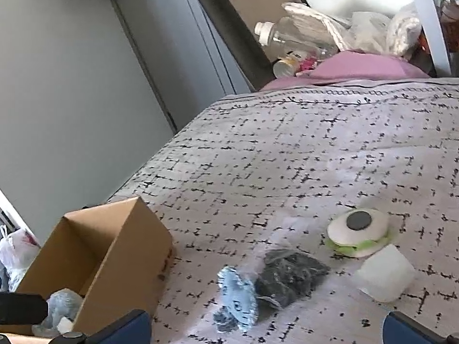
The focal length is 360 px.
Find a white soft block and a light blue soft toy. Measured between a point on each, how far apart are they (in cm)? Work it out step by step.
White soft block: pixel (385, 277), depth ≈ 28.5 cm
Light blue soft toy: pixel (238, 294), depth ≈ 31.9 cm
Offset across the image ≈ 12.5 cm
Depth offset = 31.9 − 28.5 = 3.4 cm
Distance = √(offset across the image² + depth offset²) = √(12.5² + 3.4²) = 13.0 cm
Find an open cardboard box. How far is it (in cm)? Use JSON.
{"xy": [120, 245], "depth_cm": 36.4}
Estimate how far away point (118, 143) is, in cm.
163.8
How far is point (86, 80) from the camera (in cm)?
142.5
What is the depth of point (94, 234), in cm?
47.0
